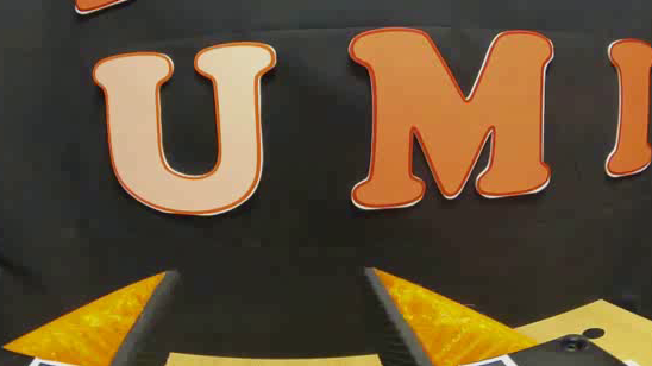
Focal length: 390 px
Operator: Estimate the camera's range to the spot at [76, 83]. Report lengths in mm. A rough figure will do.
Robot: About 564 mm from the camera.
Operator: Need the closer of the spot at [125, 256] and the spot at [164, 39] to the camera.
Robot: It's the spot at [164, 39].
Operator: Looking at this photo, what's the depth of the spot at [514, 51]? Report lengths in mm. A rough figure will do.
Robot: Maybe 590 mm.
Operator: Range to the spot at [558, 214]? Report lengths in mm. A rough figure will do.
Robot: 701 mm, roughly.
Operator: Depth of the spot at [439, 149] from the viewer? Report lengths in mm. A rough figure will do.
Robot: Approximately 625 mm.
